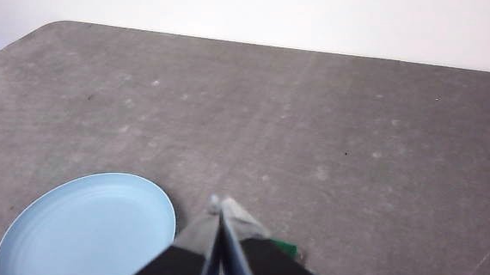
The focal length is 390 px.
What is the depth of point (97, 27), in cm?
98.5
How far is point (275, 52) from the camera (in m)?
0.801
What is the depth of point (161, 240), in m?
0.446
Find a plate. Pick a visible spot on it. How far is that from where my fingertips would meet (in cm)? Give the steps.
Where the fingertips would meet: at (221, 209), depth ≈ 13.4 cm
Plate: at (83, 230), depth ≈ 47.2 cm
Forward = object depth - fingertip depth = 47.2 - 13.4 = 33.8 cm
Right of the fingertips ≈ -16.7 cm
Down from the fingertips ≈ 9.1 cm
Total distance = √(forward² + right² + down²) = √(33.8² + (-16.7)² + 9.1²) = 38.8 cm
